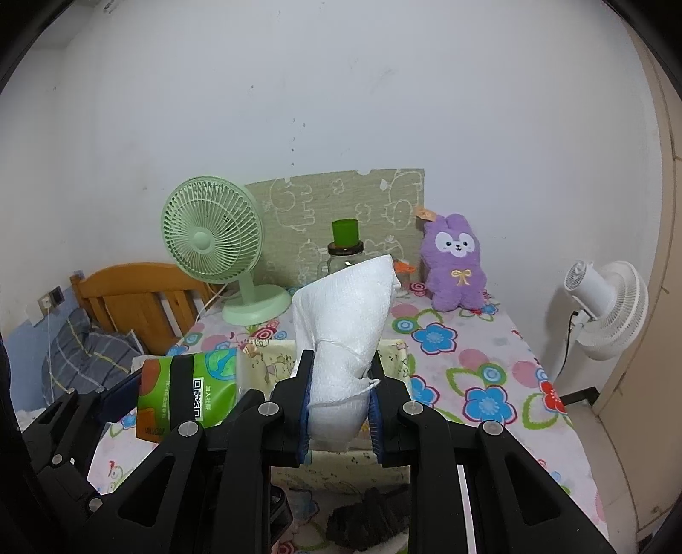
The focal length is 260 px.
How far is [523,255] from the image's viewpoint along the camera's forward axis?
0.58 metres

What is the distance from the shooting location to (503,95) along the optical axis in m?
0.40

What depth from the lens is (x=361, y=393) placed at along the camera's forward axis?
0.08 metres

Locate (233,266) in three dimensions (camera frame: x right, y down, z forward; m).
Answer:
(-0.194, -0.047, 0.458)

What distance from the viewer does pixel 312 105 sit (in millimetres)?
485

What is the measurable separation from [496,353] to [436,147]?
452 mm

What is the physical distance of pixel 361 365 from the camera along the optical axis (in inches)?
3.53

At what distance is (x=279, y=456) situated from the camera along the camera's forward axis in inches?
2.47

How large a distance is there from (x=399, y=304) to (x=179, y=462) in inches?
21.28

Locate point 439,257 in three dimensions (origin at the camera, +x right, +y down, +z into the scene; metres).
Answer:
(0.208, -0.073, 0.514)

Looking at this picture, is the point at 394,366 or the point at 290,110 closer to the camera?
the point at 394,366

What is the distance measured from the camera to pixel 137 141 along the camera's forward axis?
0.52 m

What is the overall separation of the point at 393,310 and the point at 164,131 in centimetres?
78.2

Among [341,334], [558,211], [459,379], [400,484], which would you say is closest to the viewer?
[341,334]

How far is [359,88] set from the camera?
456mm

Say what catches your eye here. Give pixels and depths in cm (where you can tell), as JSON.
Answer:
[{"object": "folded white towel", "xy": [347, 323], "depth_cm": 9.9}, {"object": "floral table", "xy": [477, 374], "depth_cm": 34.5}, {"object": "purple plush bunny", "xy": [454, 268], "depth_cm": 49.6}, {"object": "white fan", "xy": [605, 302]}]

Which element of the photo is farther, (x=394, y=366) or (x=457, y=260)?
(x=457, y=260)

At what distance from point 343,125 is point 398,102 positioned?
13.7 centimetres
